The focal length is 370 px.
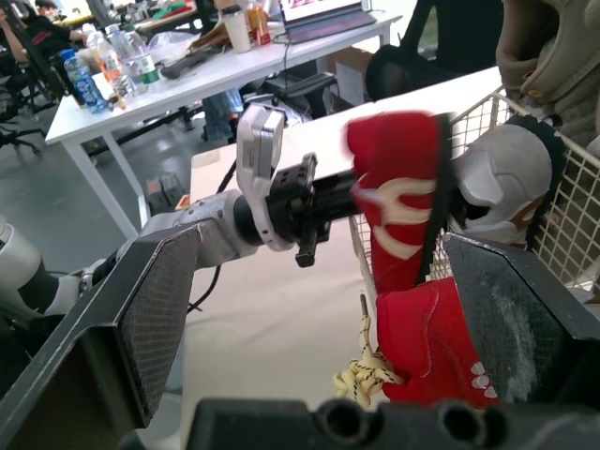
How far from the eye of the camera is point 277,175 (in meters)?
0.294

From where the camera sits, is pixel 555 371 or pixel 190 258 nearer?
pixel 555 371

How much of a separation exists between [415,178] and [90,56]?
126.6 cm

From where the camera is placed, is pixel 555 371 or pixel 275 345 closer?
pixel 555 371

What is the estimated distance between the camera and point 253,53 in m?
1.254

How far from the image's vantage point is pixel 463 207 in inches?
9.68

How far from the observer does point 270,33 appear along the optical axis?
135.2 cm

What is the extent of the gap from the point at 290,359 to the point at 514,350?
310 millimetres

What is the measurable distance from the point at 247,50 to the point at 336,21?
36.1cm

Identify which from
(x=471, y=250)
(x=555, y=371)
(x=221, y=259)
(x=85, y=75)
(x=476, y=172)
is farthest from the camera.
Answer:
(x=85, y=75)

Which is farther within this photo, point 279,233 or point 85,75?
point 85,75

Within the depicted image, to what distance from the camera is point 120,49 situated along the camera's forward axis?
110.2 cm

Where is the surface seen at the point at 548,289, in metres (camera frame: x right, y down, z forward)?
(0.047, 0.012, 0.068)

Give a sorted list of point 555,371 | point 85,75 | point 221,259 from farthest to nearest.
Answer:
point 85,75 > point 221,259 > point 555,371

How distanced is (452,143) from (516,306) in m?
0.162

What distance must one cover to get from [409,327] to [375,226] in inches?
3.66

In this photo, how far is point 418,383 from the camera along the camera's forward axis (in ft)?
0.521

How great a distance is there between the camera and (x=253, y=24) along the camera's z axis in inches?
50.28

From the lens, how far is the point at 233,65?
3.963ft

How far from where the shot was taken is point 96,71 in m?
1.175

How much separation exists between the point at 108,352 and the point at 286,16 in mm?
1506

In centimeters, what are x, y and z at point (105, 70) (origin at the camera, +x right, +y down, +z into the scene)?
(-58.3, -46.5, 110.5)

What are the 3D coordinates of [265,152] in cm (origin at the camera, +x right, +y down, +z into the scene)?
(-2.4, -5.2, 26.2)
